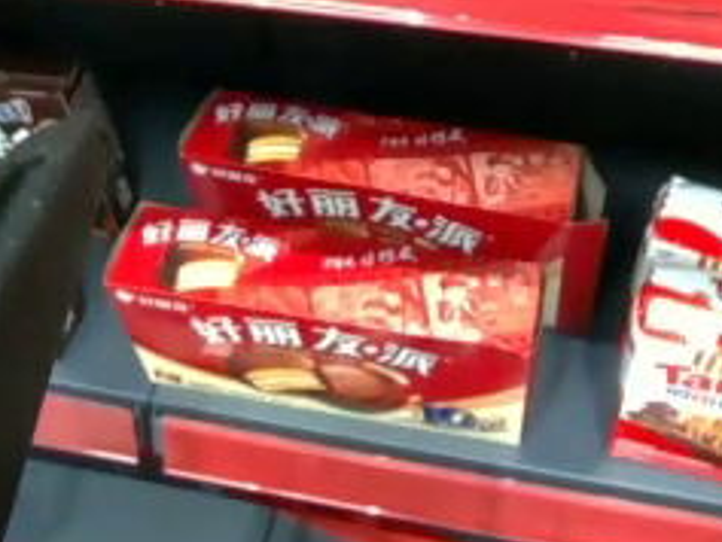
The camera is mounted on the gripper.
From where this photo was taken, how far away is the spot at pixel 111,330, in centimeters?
The camera is 67.7 centimeters from the spot at pixel 111,330.
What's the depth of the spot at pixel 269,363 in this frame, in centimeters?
Its depth is about 59.7 centimeters.
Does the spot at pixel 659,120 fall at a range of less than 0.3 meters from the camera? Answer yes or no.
no
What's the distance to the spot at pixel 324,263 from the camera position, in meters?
Estimated at 0.556 meters.
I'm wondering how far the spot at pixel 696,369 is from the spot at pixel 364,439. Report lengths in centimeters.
About 21.1 centimeters, straight-line.
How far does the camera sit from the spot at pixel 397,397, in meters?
0.591 meters.
